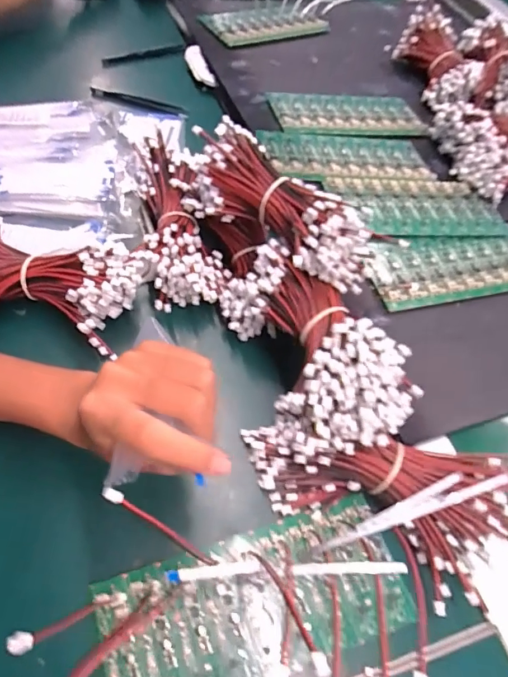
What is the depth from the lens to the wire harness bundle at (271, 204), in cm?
35.3
